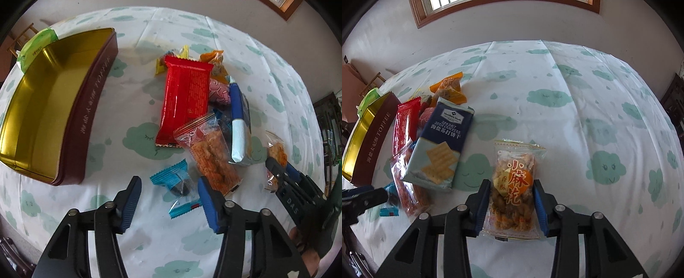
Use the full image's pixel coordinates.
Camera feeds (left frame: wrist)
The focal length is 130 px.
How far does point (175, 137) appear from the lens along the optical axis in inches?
5.34

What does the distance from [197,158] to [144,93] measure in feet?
0.361

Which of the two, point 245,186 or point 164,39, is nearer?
point 245,186

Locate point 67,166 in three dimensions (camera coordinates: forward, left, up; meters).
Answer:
(0.091, 0.092, -0.019)

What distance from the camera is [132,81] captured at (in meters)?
0.168

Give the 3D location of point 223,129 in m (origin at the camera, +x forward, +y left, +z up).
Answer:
(0.150, -0.064, 0.019)

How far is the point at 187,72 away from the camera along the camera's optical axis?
13.6 centimetres

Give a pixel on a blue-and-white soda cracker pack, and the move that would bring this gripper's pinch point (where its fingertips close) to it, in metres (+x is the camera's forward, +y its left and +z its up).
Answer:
[238, 119], offset (0.006, -0.080, 0.064)

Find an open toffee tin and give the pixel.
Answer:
(39, 107)

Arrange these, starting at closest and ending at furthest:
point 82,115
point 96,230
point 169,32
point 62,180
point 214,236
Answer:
point 96,230 → point 62,180 → point 82,115 → point 214,236 → point 169,32

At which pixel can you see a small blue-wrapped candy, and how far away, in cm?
(174, 181), 12.3 cm

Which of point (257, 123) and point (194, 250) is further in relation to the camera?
point (257, 123)

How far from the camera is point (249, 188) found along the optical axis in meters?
0.159

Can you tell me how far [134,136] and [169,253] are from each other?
154mm

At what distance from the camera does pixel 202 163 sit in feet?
0.436

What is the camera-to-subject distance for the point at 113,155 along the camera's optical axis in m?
0.141

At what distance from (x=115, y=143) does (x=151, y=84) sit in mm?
95

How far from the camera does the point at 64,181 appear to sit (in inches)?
3.41

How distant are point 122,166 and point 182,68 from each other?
0.435 feet

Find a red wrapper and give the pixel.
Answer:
(186, 101)

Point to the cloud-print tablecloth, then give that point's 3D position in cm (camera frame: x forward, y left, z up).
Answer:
(128, 102), at (15.9, 5.4, 5.5)

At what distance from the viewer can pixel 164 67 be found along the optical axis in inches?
6.74
